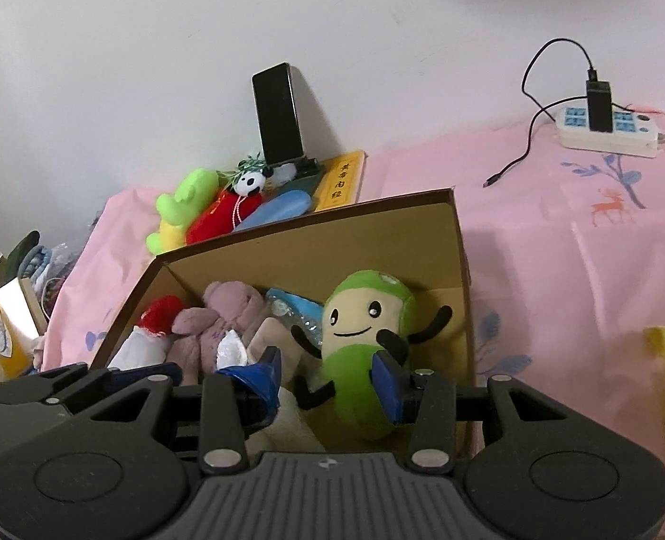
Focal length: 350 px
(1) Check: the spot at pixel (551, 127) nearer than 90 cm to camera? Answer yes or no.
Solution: Yes
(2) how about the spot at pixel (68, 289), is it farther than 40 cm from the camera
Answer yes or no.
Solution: Yes
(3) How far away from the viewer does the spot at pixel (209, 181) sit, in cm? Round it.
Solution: 62 cm
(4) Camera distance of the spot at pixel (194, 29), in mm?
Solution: 454 mm
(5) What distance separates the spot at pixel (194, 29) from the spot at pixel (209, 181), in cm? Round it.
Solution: 28 cm
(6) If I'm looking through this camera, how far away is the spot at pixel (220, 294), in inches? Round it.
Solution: 13 in
